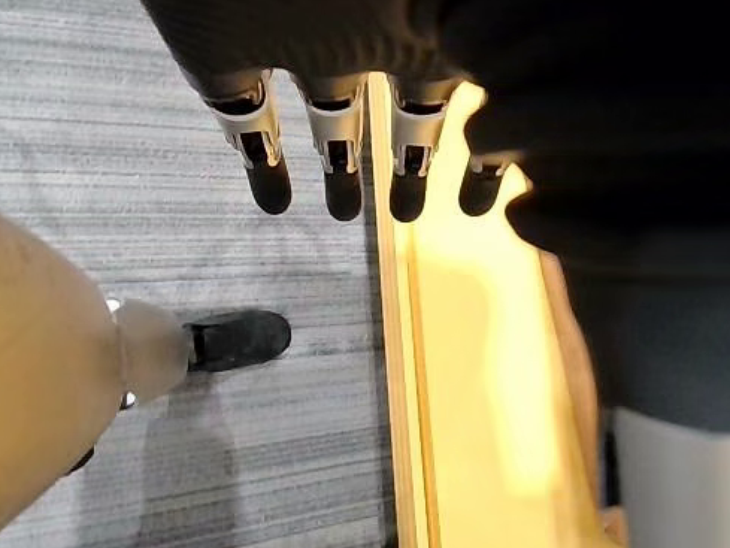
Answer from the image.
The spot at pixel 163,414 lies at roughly 49.5 centimetres from the camera.
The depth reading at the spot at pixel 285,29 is 7.3 centimetres.
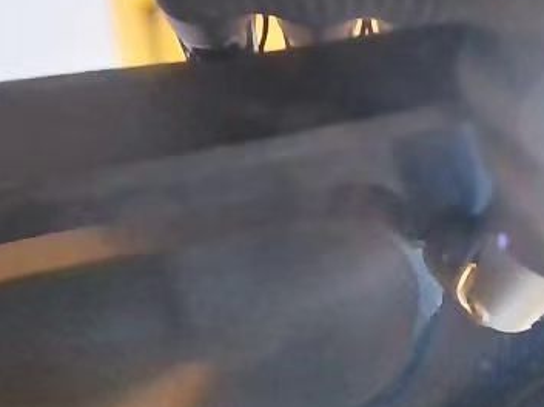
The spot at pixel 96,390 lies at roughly 11.3 centimetres from the camera.
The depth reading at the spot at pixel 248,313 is 10.2 centimetres.
